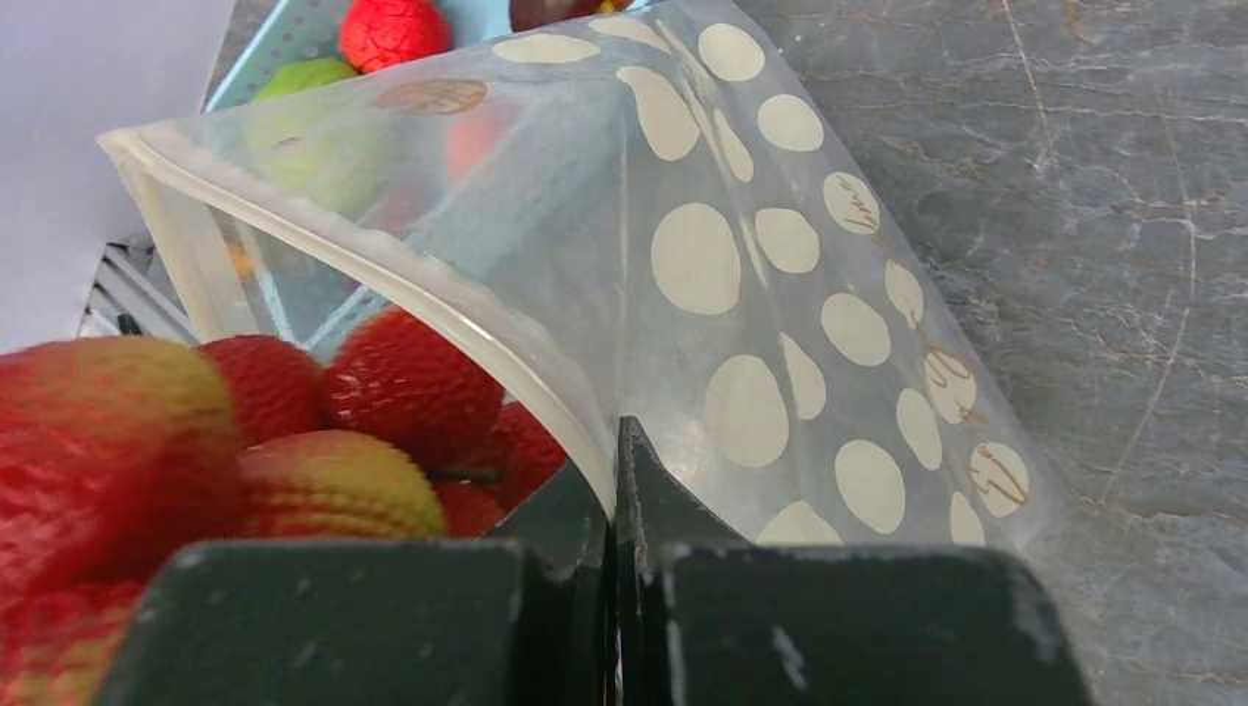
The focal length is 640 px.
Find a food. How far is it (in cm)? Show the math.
Position in the image: (396, 30)
Edge pixels: (340, 36), (452, 36)
Span in pixels = 452 − 340 = 112 px
True span ≈ 6.9 cm
Depth = focal length × true span / span in pixels = 640 × 6.9 / 112 = 39.4 cm
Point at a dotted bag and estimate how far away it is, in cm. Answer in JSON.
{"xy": [786, 359], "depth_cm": 19.7}
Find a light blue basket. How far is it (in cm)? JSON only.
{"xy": [296, 37], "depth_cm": 41.5}
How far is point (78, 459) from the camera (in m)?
0.074
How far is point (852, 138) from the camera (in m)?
0.309
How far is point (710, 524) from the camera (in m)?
0.085
